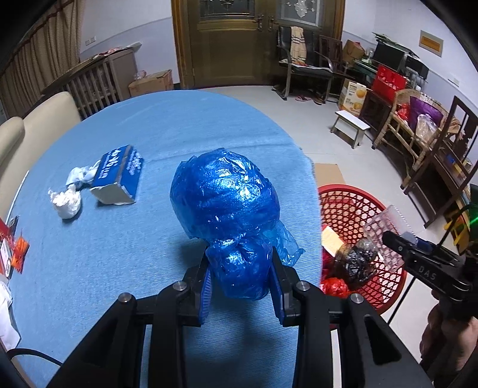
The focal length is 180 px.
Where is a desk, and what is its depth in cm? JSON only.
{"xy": [149, 128], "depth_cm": 33.9}
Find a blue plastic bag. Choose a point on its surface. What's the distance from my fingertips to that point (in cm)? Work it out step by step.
Where the fingertips would meet: at (237, 252), depth ≈ 13.1 cm
Blue plastic bag: at (224, 203), depth ≈ 9.4 cm
Ahead = object depth - fingertip depth = 9.4 - 13.1 = -3.7 cm
Right of the fingertips ≈ -0.7 cm
Down from the fingertips ≈ -3.6 cm
Distance = sqrt(ahead^2 + right^2 + down^2) = sqrt((-3.7)^2 + (-0.7)^2 + (-3.6)^2) = 5.2 cm
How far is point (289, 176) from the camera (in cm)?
24.5
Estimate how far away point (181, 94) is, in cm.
46.2
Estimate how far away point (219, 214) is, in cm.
9.4
